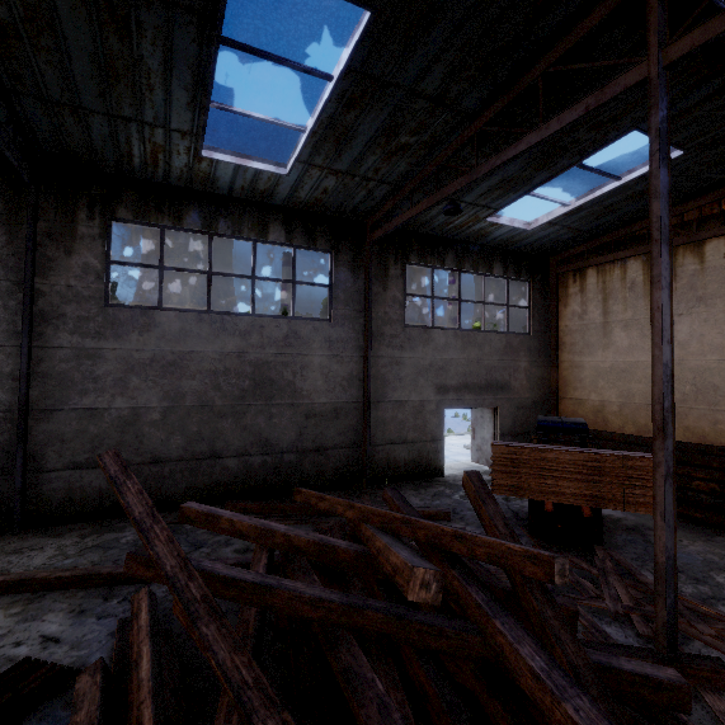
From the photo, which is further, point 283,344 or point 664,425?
point 283,344

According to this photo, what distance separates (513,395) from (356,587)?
37.4 ft

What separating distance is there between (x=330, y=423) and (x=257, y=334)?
10.6 ft

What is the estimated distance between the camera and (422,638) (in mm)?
3793

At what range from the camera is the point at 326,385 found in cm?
1157

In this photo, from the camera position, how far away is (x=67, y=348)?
8.88 metres

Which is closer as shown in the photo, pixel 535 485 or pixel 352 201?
pixel 535 485

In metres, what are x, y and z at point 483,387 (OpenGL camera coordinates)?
(4.18, -0.87, -14.12)

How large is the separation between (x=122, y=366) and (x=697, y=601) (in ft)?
37.9

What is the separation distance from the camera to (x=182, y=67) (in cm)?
645

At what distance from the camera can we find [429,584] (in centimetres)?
305

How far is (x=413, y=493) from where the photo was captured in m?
11.5

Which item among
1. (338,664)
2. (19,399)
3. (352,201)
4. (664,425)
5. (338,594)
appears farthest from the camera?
(352,201)

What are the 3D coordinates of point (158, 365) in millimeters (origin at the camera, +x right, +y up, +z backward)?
(-4866, -53, -9663)

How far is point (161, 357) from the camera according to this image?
9706 mm

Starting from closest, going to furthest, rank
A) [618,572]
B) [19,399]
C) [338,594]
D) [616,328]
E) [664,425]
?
[338,594], [664,425], [618,572], [19,399], [616,328]

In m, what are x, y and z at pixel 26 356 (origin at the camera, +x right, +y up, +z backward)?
(-6.95, 0.14, -8.36)

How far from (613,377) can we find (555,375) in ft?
6.97

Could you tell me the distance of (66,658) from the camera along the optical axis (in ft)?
16.0

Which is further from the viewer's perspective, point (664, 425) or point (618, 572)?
point (618, 572)

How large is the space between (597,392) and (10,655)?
1560 cm

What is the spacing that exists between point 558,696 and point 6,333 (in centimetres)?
1076

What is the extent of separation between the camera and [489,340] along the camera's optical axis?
1427 centimetres
